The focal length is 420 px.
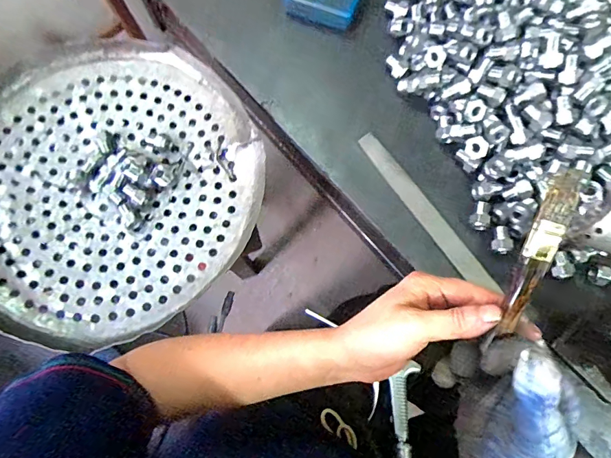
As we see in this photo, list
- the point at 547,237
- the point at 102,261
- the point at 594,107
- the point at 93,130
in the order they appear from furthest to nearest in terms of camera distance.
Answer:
the point at 93,130 > the point at 102,261 > the point at 594,107 > the point at 547,237

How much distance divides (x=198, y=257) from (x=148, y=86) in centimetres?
25.0

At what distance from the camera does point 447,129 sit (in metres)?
0.488

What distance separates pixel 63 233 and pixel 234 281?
20.12 inches

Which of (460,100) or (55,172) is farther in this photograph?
(55,172)

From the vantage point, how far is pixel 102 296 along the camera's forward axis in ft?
1.648

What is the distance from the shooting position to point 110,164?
1.779ft

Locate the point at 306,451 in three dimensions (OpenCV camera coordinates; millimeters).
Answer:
(2, 269, 500)

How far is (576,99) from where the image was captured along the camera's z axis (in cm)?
42.8

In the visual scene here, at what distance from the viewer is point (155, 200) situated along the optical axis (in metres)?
0.541

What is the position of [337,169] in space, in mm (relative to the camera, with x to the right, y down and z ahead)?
(39, -71, 501)

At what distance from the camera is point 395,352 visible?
0.933ft

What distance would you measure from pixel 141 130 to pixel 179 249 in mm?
180

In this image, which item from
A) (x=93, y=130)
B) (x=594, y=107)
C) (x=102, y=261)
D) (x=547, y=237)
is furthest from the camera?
(x=93, y=130)

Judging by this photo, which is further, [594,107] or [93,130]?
[93,130]

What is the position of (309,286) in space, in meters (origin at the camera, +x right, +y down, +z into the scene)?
(0.011, 0.147, 1.058)

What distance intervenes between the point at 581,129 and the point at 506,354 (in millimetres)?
300

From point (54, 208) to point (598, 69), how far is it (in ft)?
2.117

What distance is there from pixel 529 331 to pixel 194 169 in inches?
16.83

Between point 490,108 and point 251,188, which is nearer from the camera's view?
point 490,108

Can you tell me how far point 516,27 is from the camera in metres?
0.449

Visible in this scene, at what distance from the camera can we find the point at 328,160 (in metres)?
0.506

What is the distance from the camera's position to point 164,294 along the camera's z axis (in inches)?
19.76
